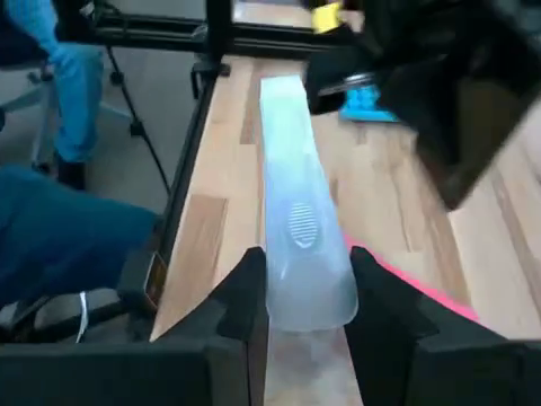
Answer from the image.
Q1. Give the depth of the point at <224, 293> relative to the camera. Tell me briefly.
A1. Roughly 7.3 centimetres from the viewpoint.

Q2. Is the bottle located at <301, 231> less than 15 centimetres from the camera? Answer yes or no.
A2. Yes.

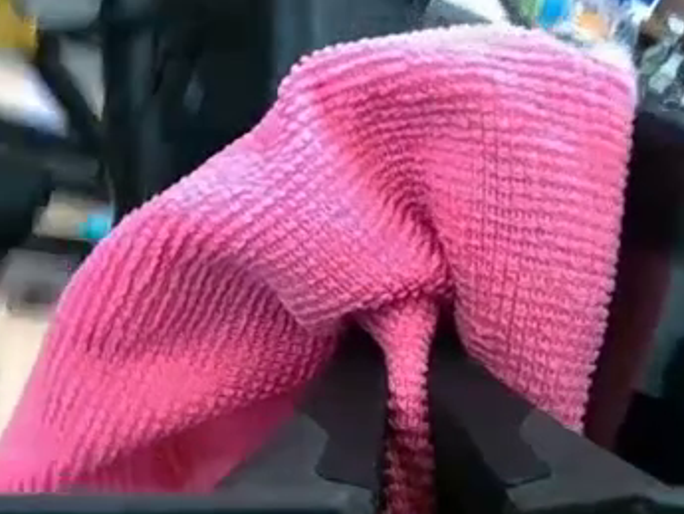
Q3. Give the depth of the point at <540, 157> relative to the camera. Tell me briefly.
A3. Roughly 8.3 centimetres from the viewpoint.

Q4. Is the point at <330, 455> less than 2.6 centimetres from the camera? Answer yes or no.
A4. No.

